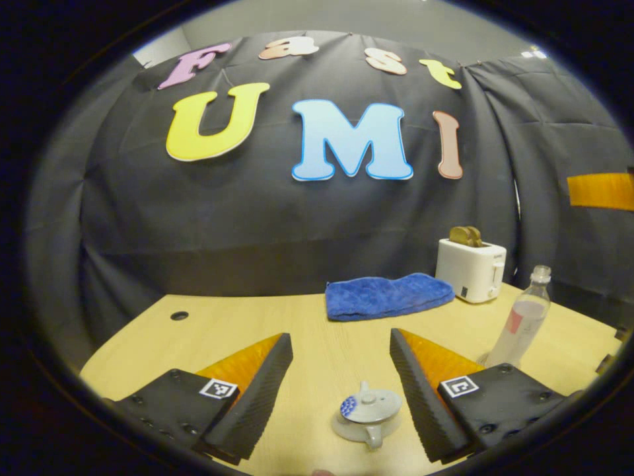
camera proximity the folded blue towel located at (386, 295) vs the pale wood-grain table located at (233, 330): pale wood-grain table
camera proximity the point at (438, 270) vs the point at (185, 315): point at (185, 315)
lens-to-white toaster located at (469, 268) distance (millimetres): 444
front-most of the point at (338, 237), the point at (257, 313): point at (257, 313)
the point at (466, 240) distance from lens (millimetres): 477
3D dist the point at (466, 240) to the white toaster located at (469, 268) (millimetres): 91
farther one between the point at (358, 250) and the point at (472, 346): point at (358, 250)
3D distance between the pale wood-grain table located at (233, 330) and the folded blue towel located at (386, 295) (millimetres): 411
